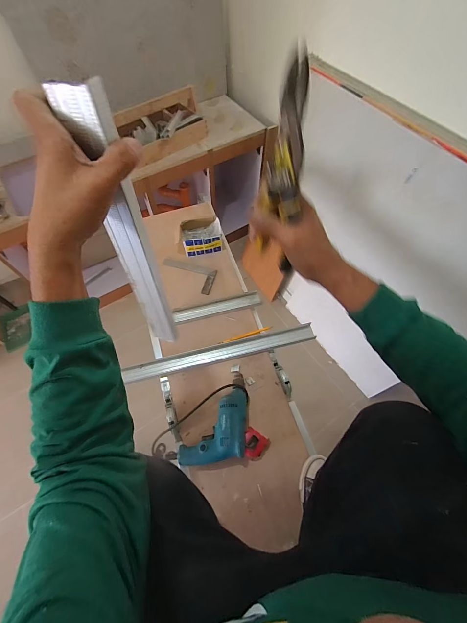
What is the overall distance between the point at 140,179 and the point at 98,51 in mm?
604

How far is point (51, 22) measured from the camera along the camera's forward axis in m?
1.147

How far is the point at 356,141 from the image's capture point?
1276mm

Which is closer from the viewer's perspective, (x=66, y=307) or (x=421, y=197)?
(x=66, y=307)

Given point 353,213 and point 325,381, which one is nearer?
point 353,213

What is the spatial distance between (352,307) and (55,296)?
354mm

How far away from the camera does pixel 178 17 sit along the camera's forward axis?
4.522 feet

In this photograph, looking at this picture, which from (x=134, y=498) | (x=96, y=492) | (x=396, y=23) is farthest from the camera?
(x=396, y=23)

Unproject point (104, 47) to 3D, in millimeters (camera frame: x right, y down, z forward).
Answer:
(-617, -1257, 1302)

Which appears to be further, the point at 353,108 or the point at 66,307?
the point at 353,108

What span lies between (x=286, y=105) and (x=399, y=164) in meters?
1.058

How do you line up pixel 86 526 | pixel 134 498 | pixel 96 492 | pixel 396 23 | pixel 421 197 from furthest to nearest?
pixel 396 23 > pixel 421 197 > pixel 134 498 > pixel 96 492 > pixel 86 526

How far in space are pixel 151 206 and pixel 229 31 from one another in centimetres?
105.6

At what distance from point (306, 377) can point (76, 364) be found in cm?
162.1

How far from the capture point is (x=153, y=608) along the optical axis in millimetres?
299

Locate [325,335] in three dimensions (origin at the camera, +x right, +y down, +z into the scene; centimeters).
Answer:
(59.7, 15.4, 177.5)

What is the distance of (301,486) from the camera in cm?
65.7

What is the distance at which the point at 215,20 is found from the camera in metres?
1.451

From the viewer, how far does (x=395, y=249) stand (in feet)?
4.036

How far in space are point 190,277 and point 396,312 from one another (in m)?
0.682

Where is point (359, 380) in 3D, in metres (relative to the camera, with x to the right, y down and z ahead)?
(0.762, 0.418, 1.658)

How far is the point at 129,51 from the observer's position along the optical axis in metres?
1.374

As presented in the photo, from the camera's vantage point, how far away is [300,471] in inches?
26.76
